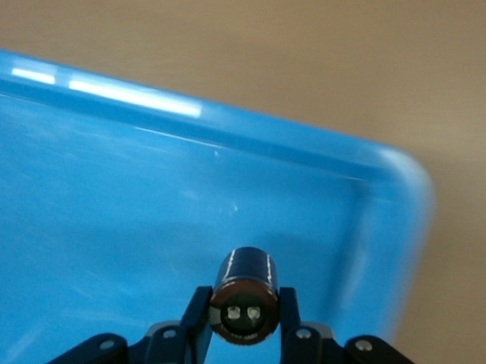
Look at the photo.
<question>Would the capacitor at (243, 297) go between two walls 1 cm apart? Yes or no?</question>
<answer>no</answer>
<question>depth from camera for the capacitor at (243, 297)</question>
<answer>That's 14.0 cm.</answer>
